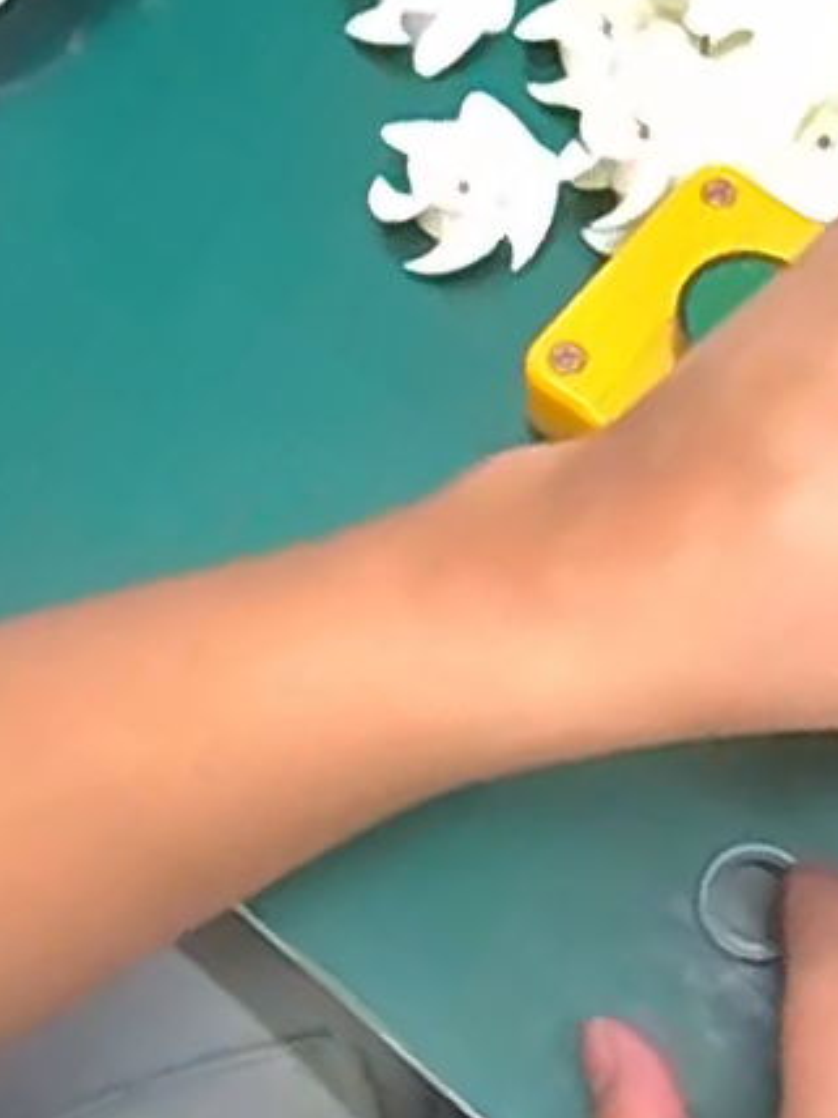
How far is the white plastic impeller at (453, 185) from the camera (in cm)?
39.3
